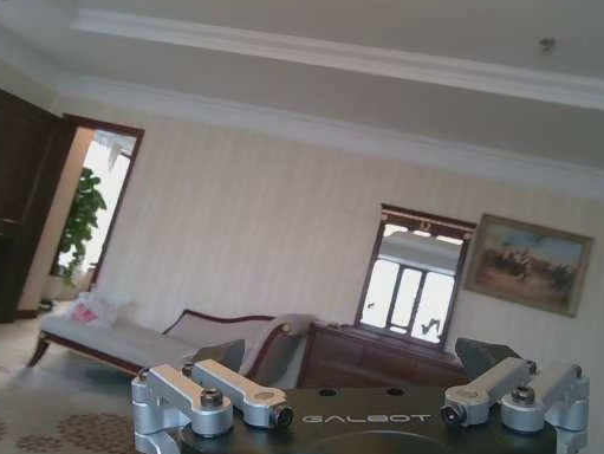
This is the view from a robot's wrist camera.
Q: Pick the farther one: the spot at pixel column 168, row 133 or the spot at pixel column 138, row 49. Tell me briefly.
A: Probably the spot at pixel column 168, row 133.
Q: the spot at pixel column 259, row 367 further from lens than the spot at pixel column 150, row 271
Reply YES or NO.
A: NO.
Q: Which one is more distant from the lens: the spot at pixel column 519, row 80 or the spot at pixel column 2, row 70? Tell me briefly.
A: I think the spot at pixel column 2, row 70.
